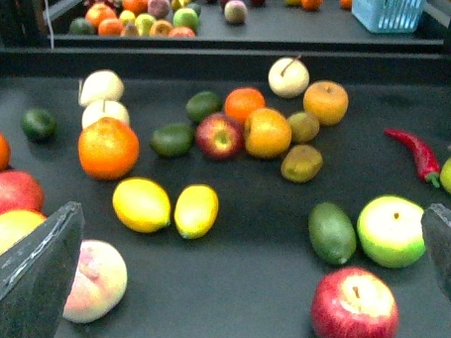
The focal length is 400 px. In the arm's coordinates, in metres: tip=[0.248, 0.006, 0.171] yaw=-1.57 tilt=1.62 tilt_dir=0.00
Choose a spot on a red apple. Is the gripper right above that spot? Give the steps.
Red apple: at (355, 311)
Where the gripper would land: below the picture
Offset right in the picture ≈ 0.112 m
Offset up in the picture ≈ 0.167 m
Picture right, in the arm's axes = (cos(yaw), sin(yaw)) = (cos(-1.57), sin(-1.57)) = (0.001, -1.000)
Picture up, in the arm's axes = (-sin(yaw), cos(yaw)) = (1.000, 0.001)
Move = offset right × picture right + offset up × picture up = 0.112 × (0.001, -1.000) + 0.167 × (1.000, 0.001) = (0.167, -0.112) m
Goal = tip + move = (0.248, 0.006) + (0.167, -0.112) = (0.415, -0.106) m
Length of the move = √(0.167² + (-0.112)²) = 0.201 m
Lined up (within 0.02 m)? 0.201 ≥ 0.02, so no
